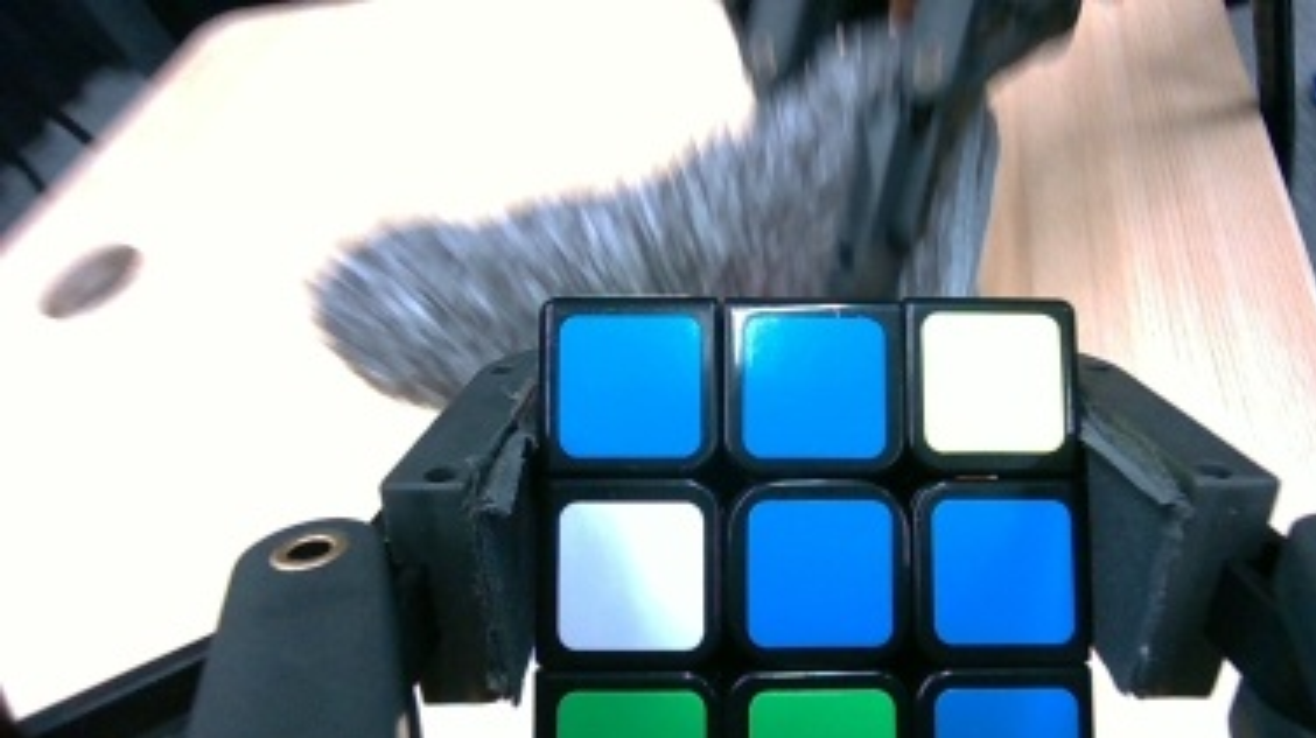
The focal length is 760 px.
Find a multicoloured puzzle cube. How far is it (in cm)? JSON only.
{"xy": [810, 624], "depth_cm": 8.0}
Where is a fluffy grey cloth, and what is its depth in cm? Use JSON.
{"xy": [719, 232], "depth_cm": 13.6}
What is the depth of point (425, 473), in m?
0.07
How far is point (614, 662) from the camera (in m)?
0.08
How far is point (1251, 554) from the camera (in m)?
0.07
